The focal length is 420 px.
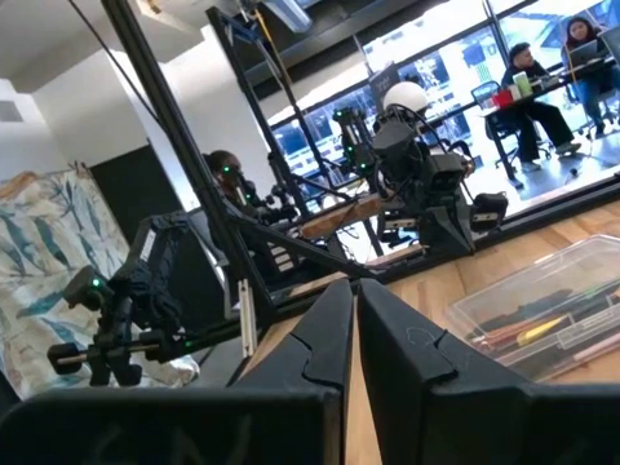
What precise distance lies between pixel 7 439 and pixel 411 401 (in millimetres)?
53

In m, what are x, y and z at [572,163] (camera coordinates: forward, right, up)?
(3.462, 2.221, 0.584)

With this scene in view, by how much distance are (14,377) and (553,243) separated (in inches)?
109.95

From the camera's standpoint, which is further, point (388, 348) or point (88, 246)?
point (88, 246)

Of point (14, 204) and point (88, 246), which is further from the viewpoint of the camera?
point (88, 246)

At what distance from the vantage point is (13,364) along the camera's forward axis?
7.852ft

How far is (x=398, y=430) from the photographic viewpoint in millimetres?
74

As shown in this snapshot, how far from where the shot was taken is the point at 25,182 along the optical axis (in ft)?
9.151

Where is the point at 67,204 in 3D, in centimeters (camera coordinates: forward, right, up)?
(300.0, -170.6, 19.6)

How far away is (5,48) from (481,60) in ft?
12.654

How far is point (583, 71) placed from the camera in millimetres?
3561

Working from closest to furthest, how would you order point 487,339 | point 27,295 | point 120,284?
1. point 487,339
2. point 120,284
3. point 27,295

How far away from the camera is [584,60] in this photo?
353.4 cm

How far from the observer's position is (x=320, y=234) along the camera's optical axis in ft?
6.319

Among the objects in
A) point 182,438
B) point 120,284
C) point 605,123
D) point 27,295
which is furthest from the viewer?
point 605,123

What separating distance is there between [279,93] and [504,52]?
6.854 feet

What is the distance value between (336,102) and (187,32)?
142.5 cm

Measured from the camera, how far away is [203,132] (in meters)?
3.829

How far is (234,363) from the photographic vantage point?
75.5 cm

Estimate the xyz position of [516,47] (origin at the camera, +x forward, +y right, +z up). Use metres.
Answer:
(3.741, 1.873, 1.684)

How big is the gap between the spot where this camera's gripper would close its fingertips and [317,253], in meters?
0.702

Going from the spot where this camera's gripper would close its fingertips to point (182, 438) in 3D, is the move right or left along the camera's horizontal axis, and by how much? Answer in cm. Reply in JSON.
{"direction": "left", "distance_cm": 2.4}

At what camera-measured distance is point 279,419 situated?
0.034 m

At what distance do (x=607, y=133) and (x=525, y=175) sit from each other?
771 mm

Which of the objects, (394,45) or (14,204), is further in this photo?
(394,45)

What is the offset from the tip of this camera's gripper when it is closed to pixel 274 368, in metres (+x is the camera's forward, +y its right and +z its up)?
(-0.046, -0.019, -0.002)

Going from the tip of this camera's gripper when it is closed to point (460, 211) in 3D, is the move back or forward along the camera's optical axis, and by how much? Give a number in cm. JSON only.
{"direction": "forward", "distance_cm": 45.3}
